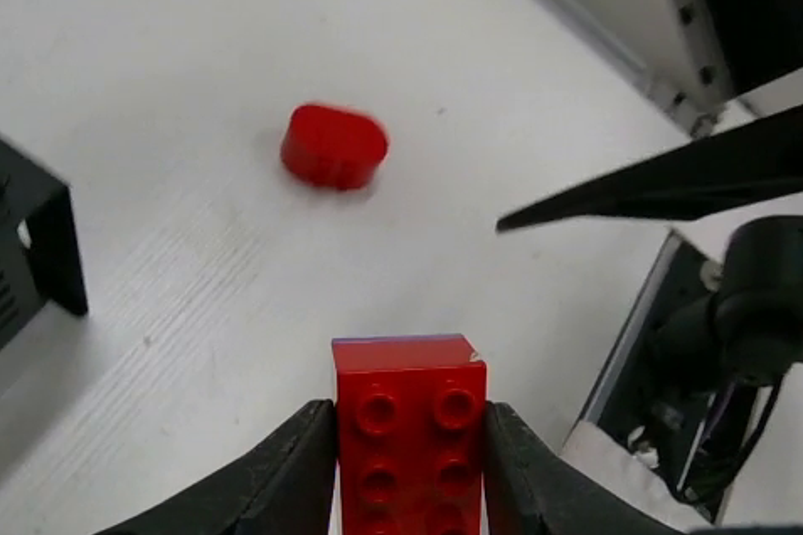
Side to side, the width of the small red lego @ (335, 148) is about 5.8 centimetres.
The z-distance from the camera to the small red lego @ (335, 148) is 40.1 centimetres.
